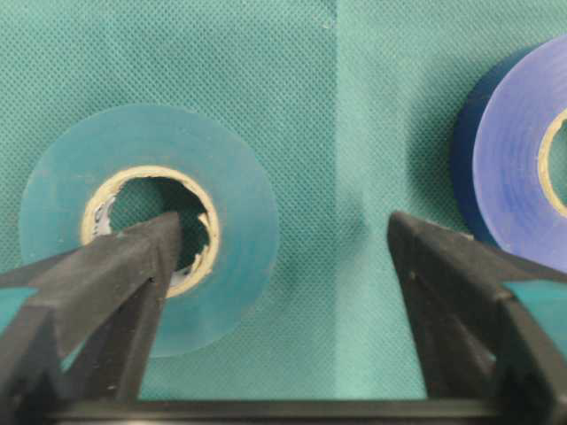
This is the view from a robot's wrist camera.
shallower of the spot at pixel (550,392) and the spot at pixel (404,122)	The spot at pixel (550,392).
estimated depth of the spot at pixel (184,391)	7.2 in.
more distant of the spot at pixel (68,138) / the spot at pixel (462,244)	The spot at pixel (68,138).
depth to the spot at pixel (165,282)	6.3 in.
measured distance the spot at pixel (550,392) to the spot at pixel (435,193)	4.2 in.
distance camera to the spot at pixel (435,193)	7.1 in.
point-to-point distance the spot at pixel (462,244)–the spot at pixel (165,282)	3.2 in.
